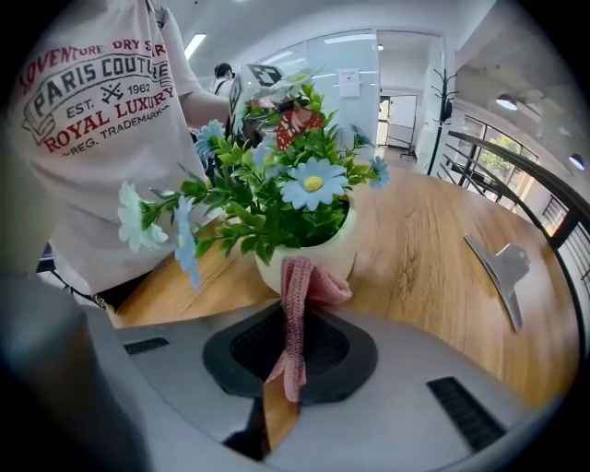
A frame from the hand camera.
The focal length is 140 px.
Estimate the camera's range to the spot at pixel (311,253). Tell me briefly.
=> The range from the camera to the spot at pixel (311,253) is 9.9cm.
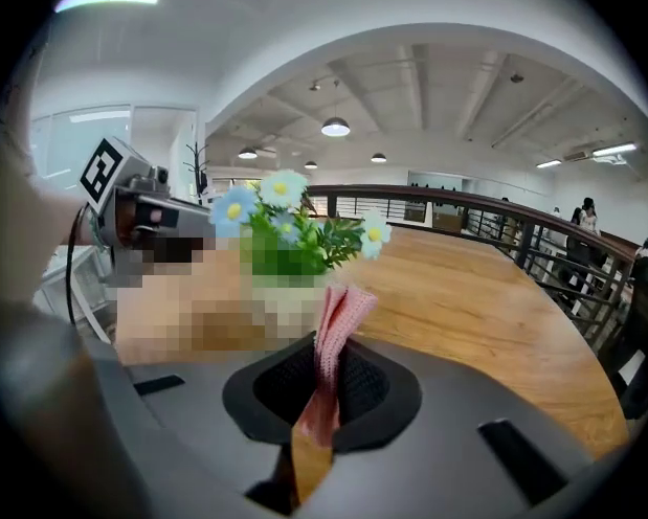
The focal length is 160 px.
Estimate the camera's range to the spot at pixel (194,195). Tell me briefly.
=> The range from the camera to the spot at pixel (194,195) is 173.2cm.
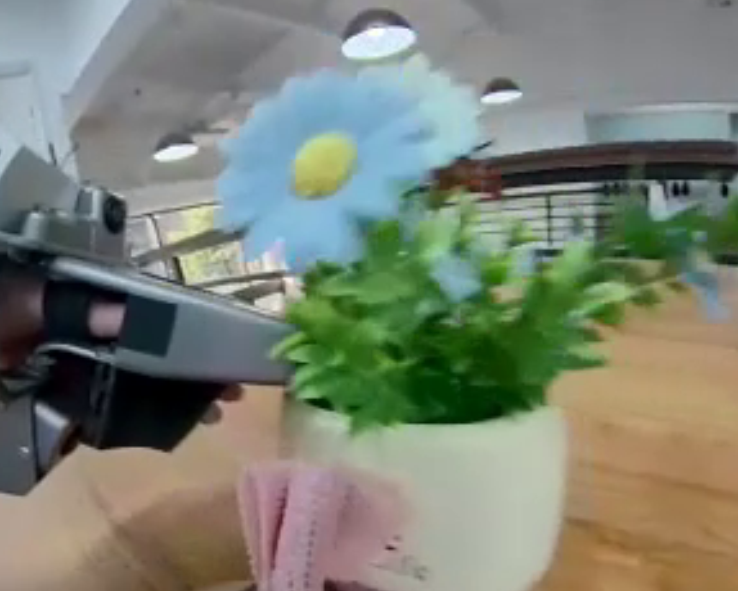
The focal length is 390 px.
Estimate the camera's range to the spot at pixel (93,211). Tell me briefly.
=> The range from the camera to the spot at pixel (93,211) is 15.3cm.
